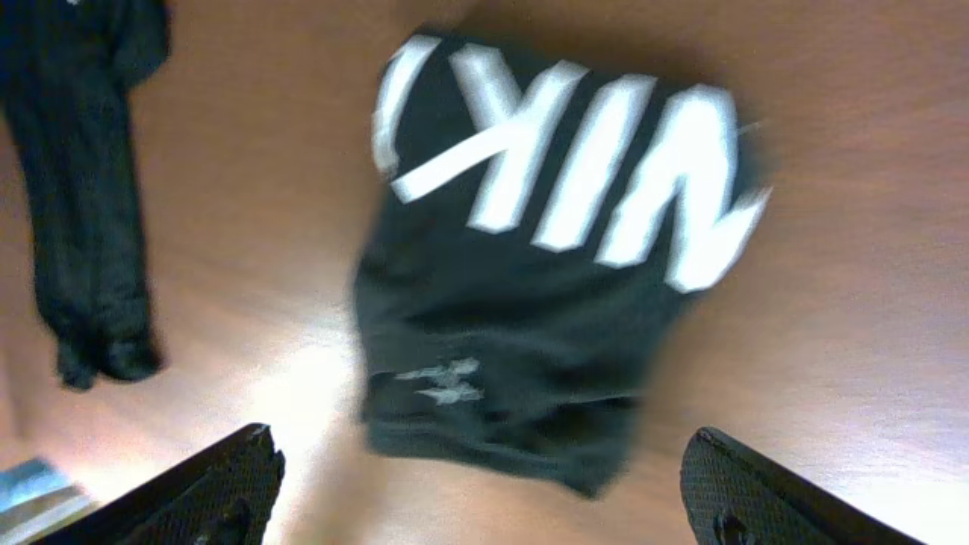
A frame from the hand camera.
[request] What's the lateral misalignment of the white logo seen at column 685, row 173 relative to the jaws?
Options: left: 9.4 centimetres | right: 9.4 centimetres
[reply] right: 9.4 centimetres
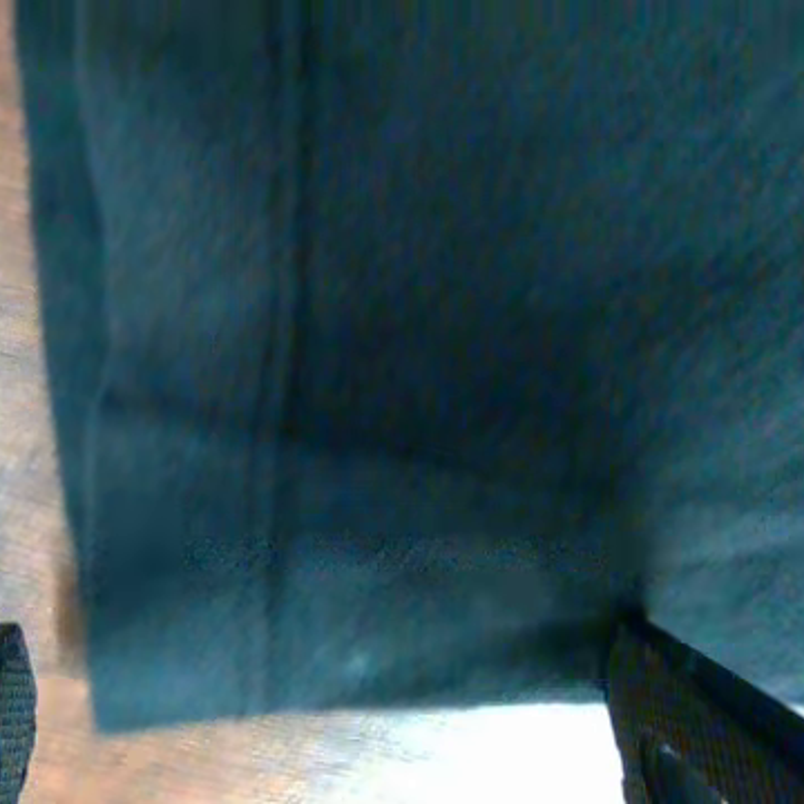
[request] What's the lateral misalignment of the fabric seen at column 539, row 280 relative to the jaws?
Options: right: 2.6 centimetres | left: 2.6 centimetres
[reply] right: 2.6 centimetres
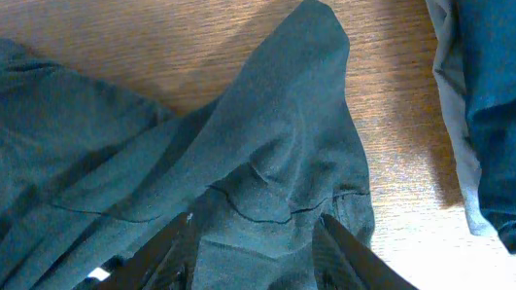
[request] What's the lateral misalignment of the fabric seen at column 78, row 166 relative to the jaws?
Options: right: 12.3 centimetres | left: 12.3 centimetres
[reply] left: 12.3 centimetres
